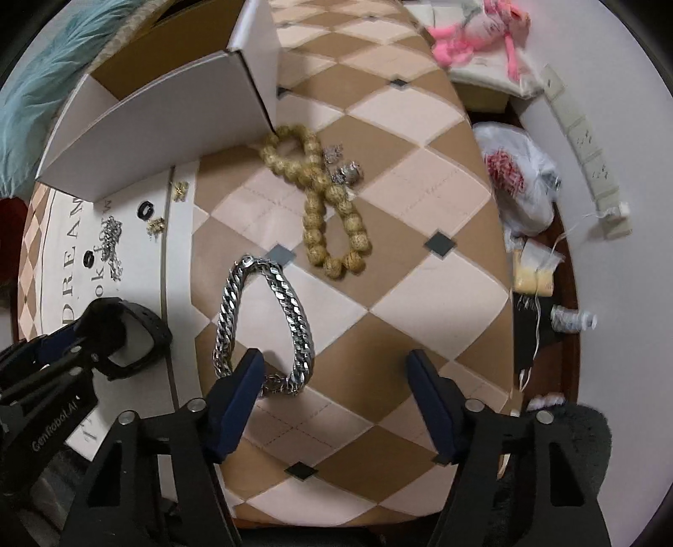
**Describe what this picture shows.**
A robot gripper is held over a table with a brown and cream diamond pattern, on which lie a silver chain, a string of gold-coloured beads, a white open box and some small jewellery pieces.

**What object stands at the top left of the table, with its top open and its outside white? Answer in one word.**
Box

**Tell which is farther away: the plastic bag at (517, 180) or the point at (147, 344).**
the plastic bag at (517, 180)

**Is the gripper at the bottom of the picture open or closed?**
The gripper is open.

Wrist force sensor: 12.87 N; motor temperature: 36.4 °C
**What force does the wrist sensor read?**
The wrist force sensor reads 12.87 N.

